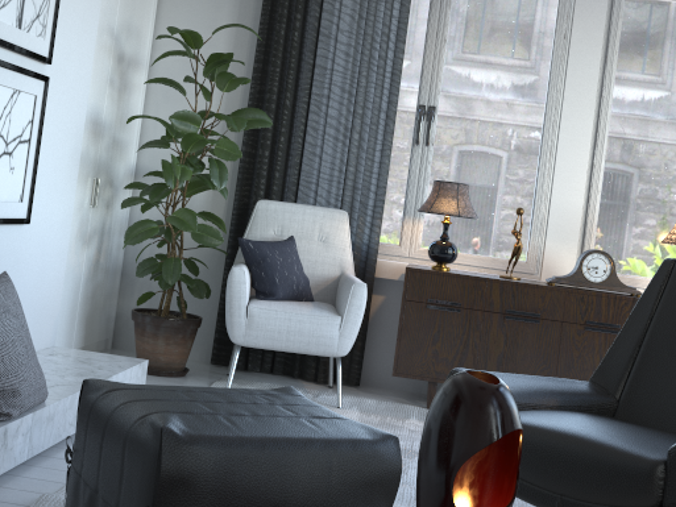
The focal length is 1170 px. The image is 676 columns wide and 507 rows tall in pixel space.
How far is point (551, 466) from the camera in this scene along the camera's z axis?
2882mm

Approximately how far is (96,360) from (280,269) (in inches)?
39.2

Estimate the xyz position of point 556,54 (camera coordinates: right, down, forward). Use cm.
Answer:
(104, -95, 553)

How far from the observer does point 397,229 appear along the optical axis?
18.5ft

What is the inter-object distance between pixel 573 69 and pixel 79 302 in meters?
2.54

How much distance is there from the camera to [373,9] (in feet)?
17.9

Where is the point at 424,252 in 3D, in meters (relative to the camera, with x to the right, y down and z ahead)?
(0.42, -0.01, 5.61)

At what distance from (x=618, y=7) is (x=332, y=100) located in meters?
1.43

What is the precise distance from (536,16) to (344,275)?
5.13 ft

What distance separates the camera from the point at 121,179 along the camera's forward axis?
18.2 ft

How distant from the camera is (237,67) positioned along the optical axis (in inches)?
224

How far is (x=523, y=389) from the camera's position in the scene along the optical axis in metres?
3.22

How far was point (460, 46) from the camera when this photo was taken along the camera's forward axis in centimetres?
560

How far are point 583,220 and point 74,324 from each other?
2.40m

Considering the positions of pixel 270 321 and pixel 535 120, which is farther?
pixel 535 120

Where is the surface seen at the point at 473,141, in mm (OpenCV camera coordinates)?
(653, -540, 5604)

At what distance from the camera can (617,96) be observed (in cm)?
553

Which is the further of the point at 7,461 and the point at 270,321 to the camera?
the point at 270,321

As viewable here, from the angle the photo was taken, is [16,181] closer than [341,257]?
Yes

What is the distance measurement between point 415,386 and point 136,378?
1683mm

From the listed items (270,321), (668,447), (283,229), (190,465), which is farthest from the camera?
(283,229)

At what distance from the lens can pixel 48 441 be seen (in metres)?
3.47

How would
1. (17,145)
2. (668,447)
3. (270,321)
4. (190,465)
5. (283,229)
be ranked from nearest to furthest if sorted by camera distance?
1. (190,465)
2. (668,447)
3. (17,145)
4. (270,321)
5. (283,229)
